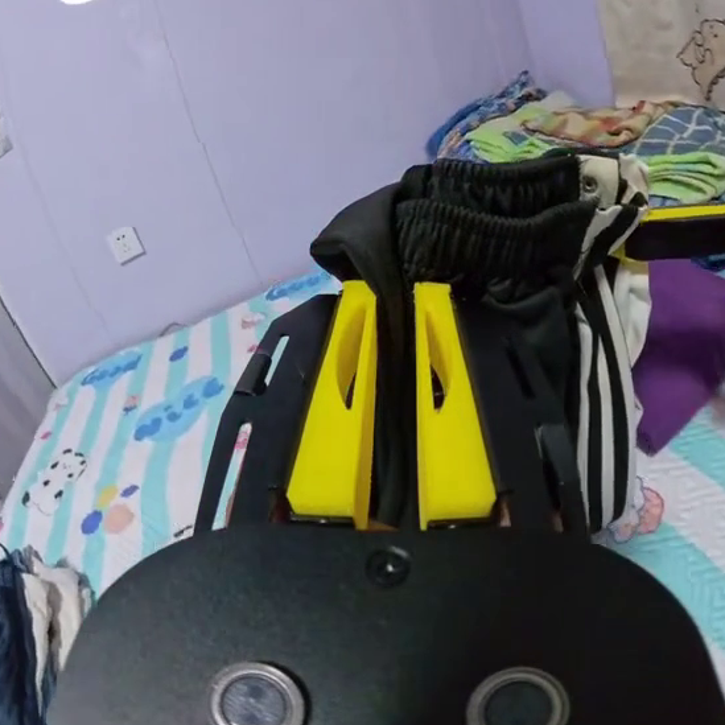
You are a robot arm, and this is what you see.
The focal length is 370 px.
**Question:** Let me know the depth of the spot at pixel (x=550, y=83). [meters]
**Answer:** Roughly 1.146 m from the viewpoint.

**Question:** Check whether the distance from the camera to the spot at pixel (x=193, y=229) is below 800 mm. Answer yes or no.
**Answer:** No.

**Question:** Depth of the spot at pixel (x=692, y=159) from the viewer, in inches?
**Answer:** Its depth is about 19.5 in.

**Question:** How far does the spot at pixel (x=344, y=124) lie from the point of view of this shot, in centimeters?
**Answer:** It's about 113.7 cm away.

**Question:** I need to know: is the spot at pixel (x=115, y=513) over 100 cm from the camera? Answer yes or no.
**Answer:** No.

